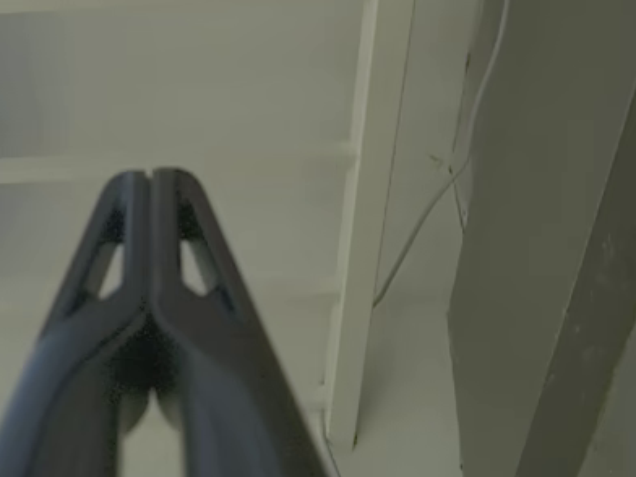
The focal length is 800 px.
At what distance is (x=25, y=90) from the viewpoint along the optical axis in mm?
1025

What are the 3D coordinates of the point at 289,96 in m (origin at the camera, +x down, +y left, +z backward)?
(-0.197, 0.038, -1.118)

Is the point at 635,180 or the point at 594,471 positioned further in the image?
the point at 594,471

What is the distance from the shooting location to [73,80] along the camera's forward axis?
3.385ft

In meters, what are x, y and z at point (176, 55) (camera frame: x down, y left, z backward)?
(-0.244, 0.186, -1.043)

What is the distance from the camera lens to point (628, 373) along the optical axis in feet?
3.056

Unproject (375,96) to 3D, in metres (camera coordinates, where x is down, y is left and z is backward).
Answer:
(-0.146, -0.058, -0.839)

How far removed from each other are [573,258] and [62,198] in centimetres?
66.3

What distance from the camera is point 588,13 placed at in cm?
78.6

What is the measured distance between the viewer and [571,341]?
0.912 m

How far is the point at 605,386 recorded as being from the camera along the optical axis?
963 millimetres

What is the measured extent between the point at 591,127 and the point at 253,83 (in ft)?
1.486

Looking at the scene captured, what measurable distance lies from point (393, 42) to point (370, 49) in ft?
0.074

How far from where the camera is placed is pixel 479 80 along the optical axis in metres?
1.058

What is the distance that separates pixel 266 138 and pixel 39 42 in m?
0.352

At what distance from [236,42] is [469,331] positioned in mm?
487

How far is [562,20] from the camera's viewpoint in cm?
83.1

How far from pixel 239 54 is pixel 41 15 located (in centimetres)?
27.2

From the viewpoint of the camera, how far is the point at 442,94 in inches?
45.05
